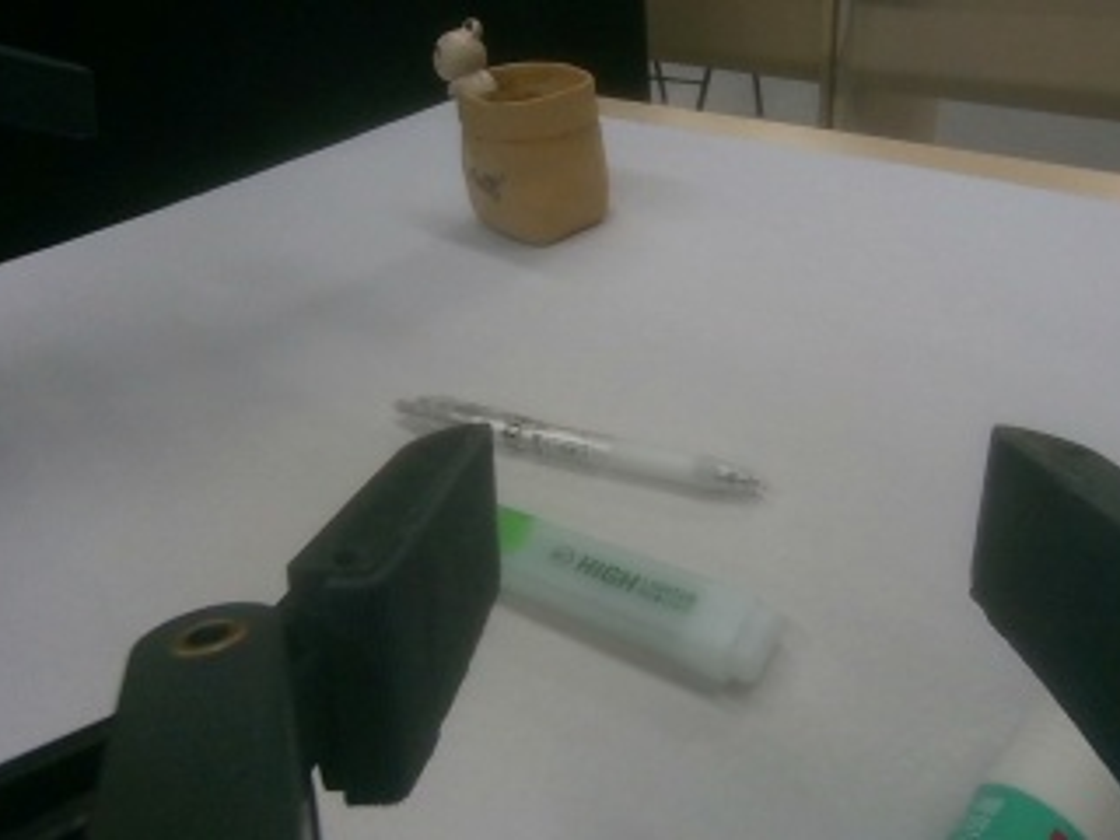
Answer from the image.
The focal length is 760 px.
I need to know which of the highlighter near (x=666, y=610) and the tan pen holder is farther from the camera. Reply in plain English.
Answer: In terms of distance to the camera, between the highlighter near (x=666, y=610) and the tan pen holder the larger belongs to the tan pen holder.
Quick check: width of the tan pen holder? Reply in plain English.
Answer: Side to side, the width of the tan pen holder is about 7.4cm.
